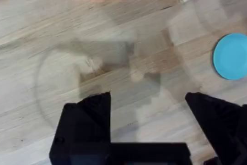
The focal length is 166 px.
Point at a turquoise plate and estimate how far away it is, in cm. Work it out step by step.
Pixel: (234, 56)
Edges: (233, 33), (233, 79)
Span in the image = 79 - 33 = 46 px
Real span ≈ 11.4 cm
Distance from the camera = focal length × real span / span in the image = 166 × 11.4 / 46 = 41.1 cm
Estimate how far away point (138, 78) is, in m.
0.399
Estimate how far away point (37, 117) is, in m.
0.382
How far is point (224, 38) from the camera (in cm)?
40.6
